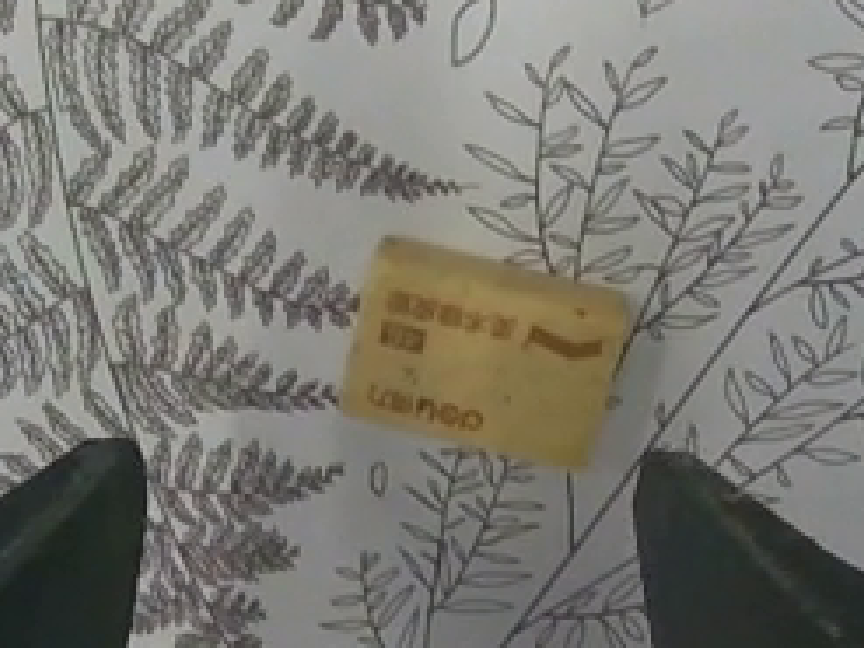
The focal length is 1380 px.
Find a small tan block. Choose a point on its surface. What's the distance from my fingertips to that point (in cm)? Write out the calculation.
Where the fingertips would meet: pixel (386, 477), depth ≈ 14.9 cm
Small tan block: pixel (477, 352), depth ≈ 16.8 cm
Forward = object depth − fingertip depth = 16.8 − 14.9 = 1.9 cm
Right of the fingertips ≈ 1.1 cm
Down from the fingertips ≈ -1.3 cm
Total distance = √(forward² + right² + down²) = √(1.9² + 1.1² + (-1.3)²) = 2.6 cm
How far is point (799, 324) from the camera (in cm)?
17.5
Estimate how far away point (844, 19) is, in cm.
16.2
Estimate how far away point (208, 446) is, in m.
0.19
